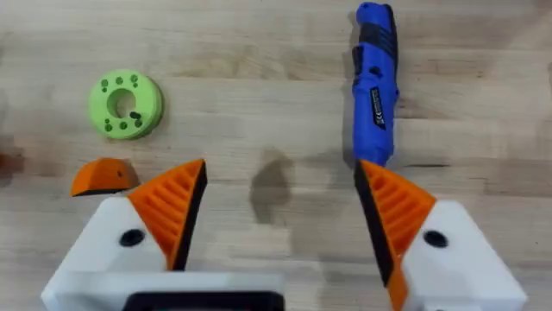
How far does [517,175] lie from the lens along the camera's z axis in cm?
39.2

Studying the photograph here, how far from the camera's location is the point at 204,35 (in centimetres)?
42.0

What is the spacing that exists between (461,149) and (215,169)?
31.2 centimetres

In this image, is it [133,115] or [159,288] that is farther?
[133,115]

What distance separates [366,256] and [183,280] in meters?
0.317

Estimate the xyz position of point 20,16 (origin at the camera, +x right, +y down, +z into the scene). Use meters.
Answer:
(-0.355, -0.184, 0.431)

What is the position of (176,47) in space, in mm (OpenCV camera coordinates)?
(-137, -138, 420)

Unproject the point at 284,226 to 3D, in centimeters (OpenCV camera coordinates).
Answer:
(0.6, 9.5, 39.8)

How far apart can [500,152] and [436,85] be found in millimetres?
115

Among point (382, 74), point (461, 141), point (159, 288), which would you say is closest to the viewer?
point (159, 288)

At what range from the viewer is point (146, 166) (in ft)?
1.343

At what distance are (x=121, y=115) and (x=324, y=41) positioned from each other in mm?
283

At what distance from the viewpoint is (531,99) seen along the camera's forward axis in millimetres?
398

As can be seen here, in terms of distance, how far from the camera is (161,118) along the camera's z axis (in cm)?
41.3

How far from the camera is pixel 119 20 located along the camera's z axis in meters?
0.426

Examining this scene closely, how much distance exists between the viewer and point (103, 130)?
393 mm

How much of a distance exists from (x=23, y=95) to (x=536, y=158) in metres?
0.669

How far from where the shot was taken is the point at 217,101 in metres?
0.412

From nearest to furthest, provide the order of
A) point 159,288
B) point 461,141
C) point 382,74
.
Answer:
point 159,288, point 382,74, point 461,141

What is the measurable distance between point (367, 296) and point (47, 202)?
42.6 centimetres

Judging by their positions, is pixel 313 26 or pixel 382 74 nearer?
pixel 382 74

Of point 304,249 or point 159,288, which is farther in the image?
point 304,249

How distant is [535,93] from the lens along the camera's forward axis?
398mm
